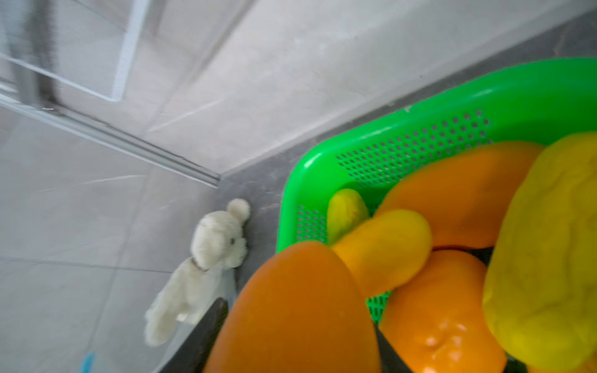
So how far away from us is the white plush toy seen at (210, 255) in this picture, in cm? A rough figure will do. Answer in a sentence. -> The range from the camera to the white plush toy seen at (210, 255) is 38 centimeters.
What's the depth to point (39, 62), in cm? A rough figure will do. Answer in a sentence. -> Seen from the camera, point (39, 62) lies at a depth of 21 centimeters.
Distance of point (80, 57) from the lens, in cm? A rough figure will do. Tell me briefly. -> Point (80, 57) is at a depth of 23 centimeters.
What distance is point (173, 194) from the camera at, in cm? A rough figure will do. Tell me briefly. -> The z-distance from the camera to point (173, 194) is 62 centimeters.
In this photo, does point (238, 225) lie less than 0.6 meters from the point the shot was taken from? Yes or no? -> yes
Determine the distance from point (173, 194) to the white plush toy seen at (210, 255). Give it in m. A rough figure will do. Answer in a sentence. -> The direct distance between point (173, 194) and the white plush toy seen at (210, 255) works out to 0.32 meters.
